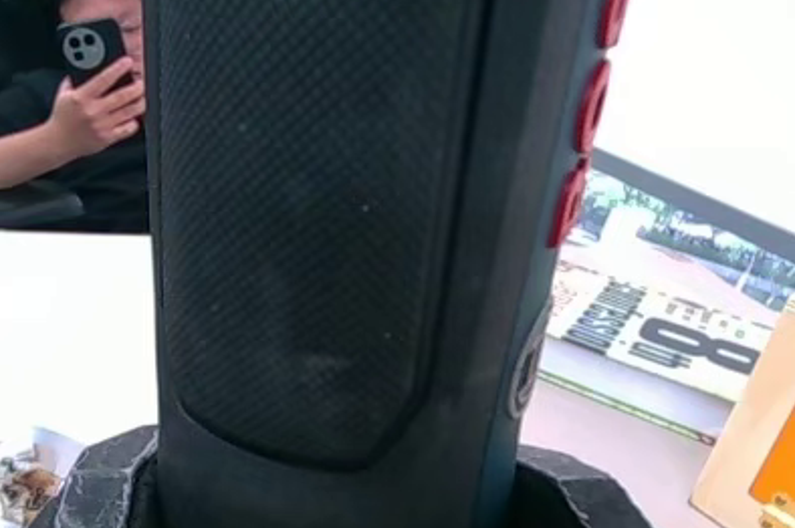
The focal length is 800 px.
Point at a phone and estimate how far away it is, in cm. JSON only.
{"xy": [93, 45], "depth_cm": 88.7}
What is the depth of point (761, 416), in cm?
41.2
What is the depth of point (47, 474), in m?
0.241
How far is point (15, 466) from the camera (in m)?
0.236
